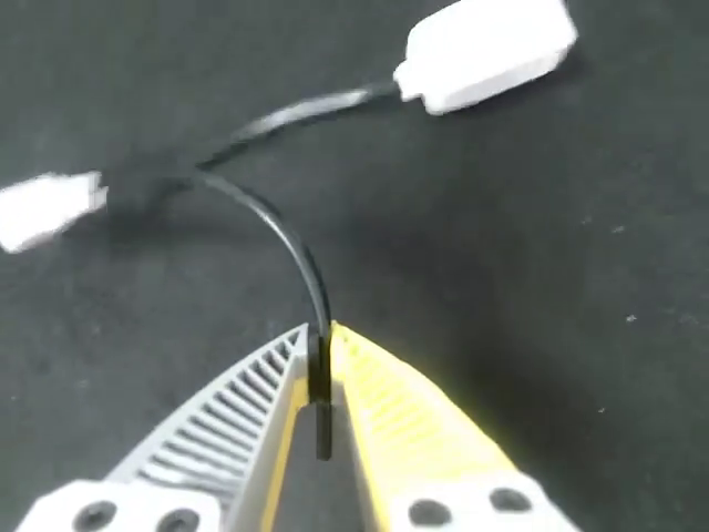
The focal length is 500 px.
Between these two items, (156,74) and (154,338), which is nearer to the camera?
(154,338)

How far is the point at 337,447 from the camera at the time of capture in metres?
0.171

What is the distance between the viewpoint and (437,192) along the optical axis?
0.624ft

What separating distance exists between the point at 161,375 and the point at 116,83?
0.404 ft

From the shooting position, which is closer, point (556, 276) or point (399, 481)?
point (399, 481)

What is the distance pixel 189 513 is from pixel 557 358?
0.460ft

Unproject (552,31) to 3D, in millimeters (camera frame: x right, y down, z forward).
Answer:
(72, -79, 174)

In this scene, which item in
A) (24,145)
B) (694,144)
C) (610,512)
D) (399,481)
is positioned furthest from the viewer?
(24,145)

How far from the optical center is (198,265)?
192mm

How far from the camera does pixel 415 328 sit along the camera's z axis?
0.180 meters

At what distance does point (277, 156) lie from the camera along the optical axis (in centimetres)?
19.9

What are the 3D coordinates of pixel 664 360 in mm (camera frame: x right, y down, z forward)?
(108, 34, 170)

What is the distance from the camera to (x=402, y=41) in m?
0.205

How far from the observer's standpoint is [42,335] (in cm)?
19.1

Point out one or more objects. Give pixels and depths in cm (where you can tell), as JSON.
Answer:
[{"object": "small white plug", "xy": [44, 212], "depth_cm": 18.9}, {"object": "thin black cord", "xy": [294, 245]}, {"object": "white socket", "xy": [487, 50], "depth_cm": 17.7}]

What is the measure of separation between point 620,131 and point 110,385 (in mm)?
211

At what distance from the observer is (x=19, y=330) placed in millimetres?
192

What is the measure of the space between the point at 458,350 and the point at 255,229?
8.8cm
